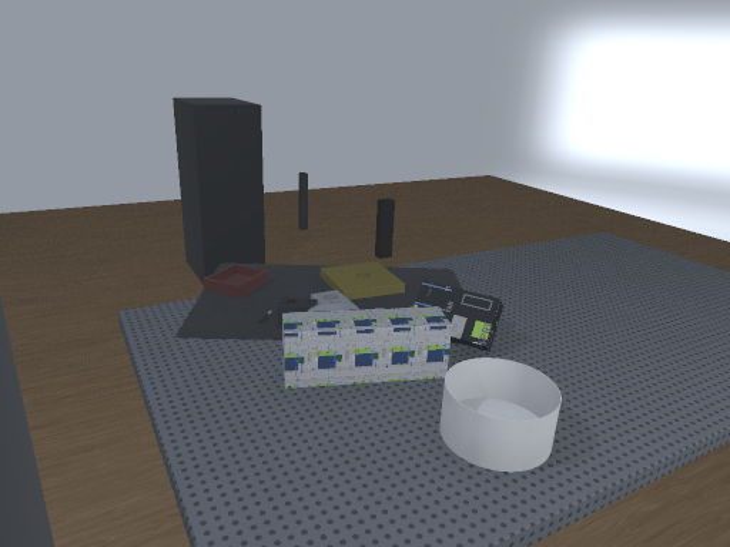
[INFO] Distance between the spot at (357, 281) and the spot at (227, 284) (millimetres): 248
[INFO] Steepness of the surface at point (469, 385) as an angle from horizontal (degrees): 90
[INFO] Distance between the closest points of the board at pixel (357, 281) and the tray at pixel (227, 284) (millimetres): 110
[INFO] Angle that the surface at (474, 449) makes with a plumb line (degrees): 0
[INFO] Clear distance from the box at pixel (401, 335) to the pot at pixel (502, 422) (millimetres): 64
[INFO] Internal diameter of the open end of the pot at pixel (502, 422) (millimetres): 134
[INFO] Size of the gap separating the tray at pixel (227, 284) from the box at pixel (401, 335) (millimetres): 259
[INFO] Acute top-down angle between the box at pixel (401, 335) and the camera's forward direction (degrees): 79
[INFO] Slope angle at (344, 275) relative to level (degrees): 0
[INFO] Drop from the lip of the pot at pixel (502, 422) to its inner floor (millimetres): 61
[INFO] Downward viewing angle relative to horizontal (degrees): 21
